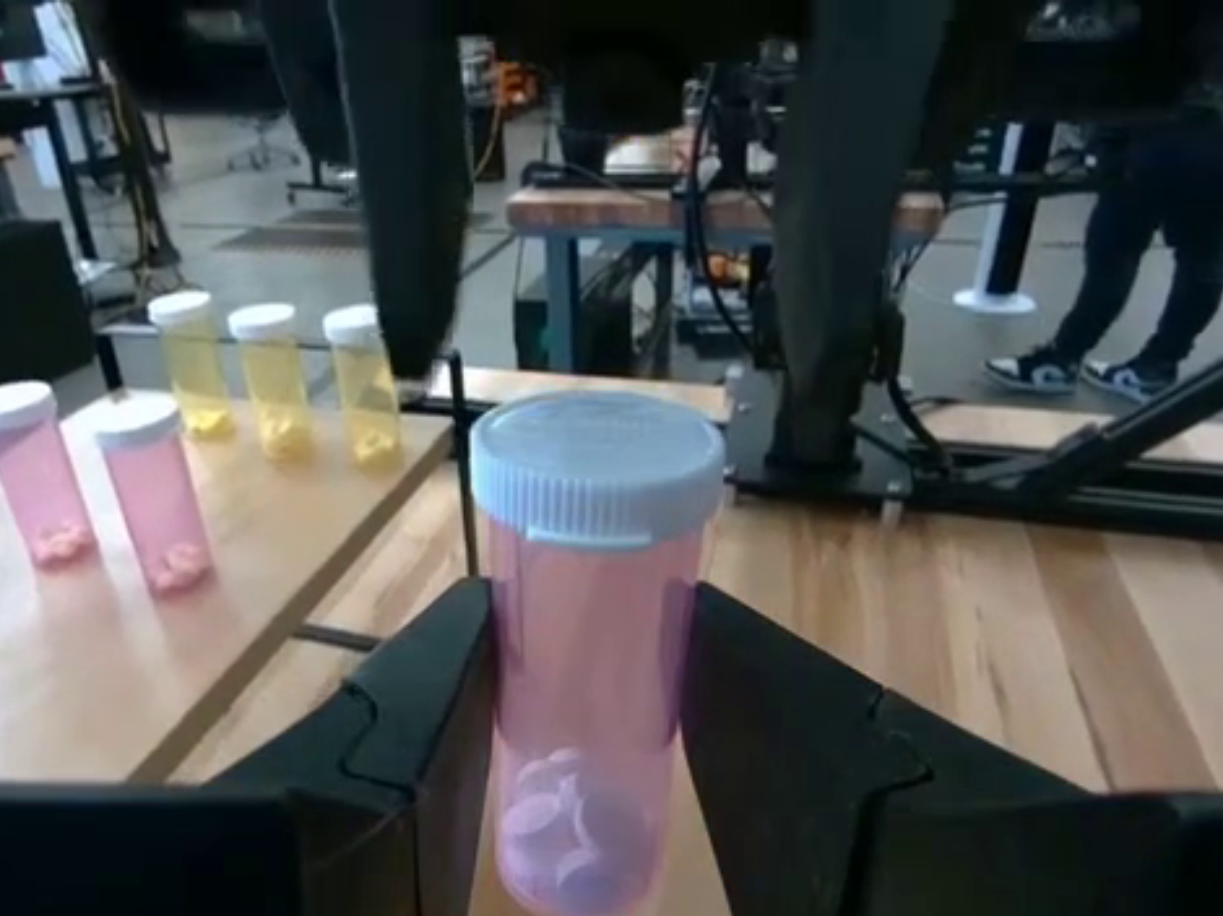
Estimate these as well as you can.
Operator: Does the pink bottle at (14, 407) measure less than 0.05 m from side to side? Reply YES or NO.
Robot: YES.
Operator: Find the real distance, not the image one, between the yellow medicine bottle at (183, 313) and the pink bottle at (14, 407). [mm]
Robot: Somewhere around 96 mm.
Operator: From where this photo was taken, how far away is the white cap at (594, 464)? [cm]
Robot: 9.1 cm, roughly.
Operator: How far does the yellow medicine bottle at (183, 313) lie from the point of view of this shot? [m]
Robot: Looks like 0.356 m.
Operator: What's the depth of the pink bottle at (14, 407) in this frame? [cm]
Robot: It's roughly 27.5 cm from the lens.
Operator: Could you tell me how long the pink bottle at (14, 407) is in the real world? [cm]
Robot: Approximately 6.4 cm.
